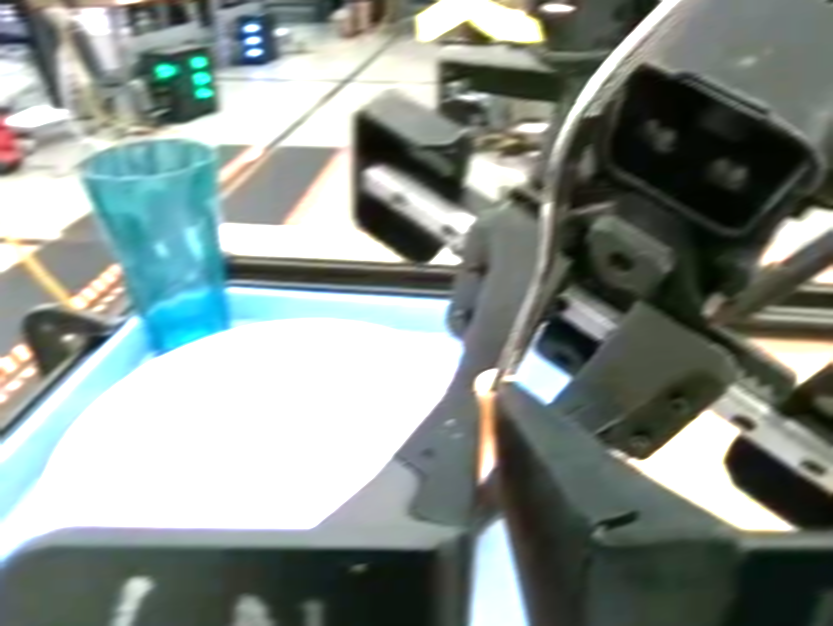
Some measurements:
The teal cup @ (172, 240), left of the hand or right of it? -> Left.
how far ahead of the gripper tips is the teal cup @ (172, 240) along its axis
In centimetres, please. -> Roughly 29.6 centimeters.
